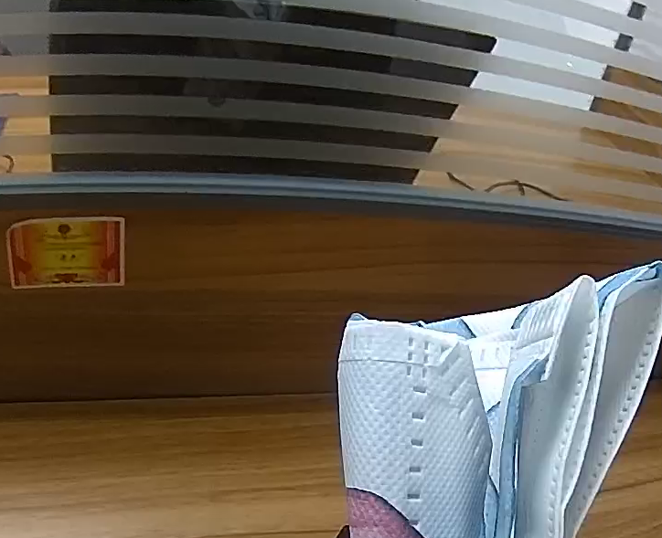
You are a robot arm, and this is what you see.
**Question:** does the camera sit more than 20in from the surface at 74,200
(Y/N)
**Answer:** N

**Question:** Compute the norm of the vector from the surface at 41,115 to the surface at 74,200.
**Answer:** 1.9in

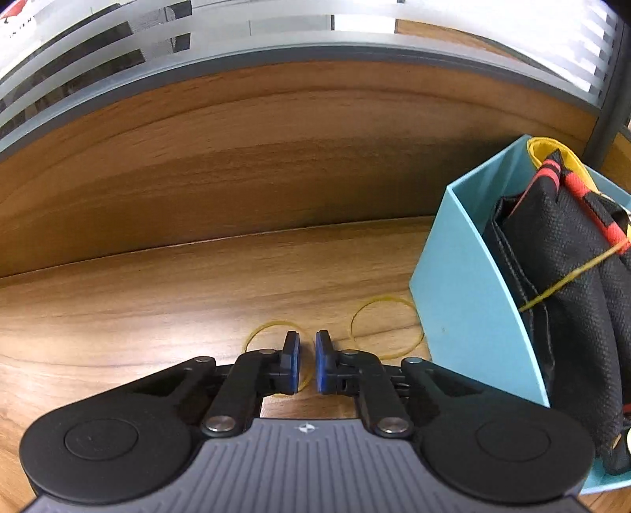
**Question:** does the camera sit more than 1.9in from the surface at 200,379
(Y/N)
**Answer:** Y

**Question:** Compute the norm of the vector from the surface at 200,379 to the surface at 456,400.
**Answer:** 2.7in

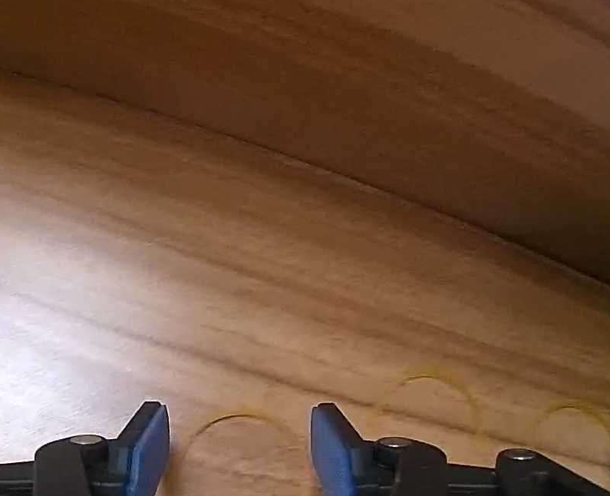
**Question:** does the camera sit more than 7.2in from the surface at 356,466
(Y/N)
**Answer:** N

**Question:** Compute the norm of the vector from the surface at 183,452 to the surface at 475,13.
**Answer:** 6.3in

